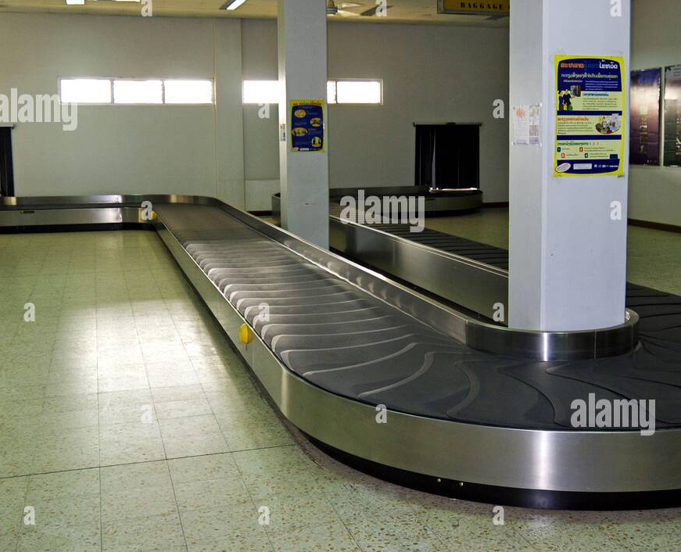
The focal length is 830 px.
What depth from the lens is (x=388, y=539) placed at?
3548 millimetres

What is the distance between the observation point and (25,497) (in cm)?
411

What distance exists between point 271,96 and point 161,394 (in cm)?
1383

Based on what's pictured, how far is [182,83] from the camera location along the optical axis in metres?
18.1

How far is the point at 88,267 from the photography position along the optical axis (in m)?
11.8

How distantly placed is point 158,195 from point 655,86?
10178mm

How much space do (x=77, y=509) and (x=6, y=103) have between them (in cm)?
1506

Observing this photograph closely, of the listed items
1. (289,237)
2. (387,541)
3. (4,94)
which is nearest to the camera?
(387,541)

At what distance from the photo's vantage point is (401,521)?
147 inches

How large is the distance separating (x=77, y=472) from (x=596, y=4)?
3826 mm

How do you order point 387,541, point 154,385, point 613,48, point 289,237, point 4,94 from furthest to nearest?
1. point 4,94
2. point 289,237
3. point 154,385
4. point 613,48
5. point 387,541

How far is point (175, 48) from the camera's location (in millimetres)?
17892

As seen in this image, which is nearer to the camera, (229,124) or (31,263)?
(31,263)

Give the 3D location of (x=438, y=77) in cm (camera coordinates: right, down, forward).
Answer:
(233, -475, 1951)

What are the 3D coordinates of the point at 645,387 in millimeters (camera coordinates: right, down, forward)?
(1552, 567, 4163)

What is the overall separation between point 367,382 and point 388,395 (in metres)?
0.25

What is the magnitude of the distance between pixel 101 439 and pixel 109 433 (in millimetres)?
107

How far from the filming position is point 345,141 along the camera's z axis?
19065 millimetres

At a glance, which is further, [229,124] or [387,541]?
[229,124]

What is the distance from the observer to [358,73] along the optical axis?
62.1ft

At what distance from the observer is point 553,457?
12.2 ft

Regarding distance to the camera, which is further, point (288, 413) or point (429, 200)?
point (429, 200)

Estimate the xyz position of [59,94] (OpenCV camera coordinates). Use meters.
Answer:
(-5.81, -3.76, 17.37)
